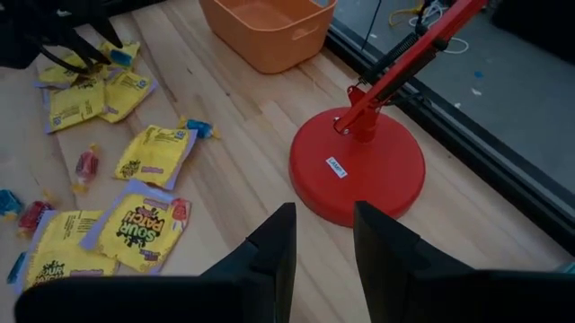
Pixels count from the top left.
If I widen the canvas only on the side where the colourful packet at (135, 234) lies relative to the gripper, do I extend the left or right edge? Left.
Where should a robot be, left or right of the yellow packet at (130, 86), to push it away from the side edge of the picture it's nearest? Left.
If the gripper was sweeping leftward in the camera view to line up with the yellow packet at (130, 86) and stopped now, which describes its error, stopped short or overshot? Stopped short.
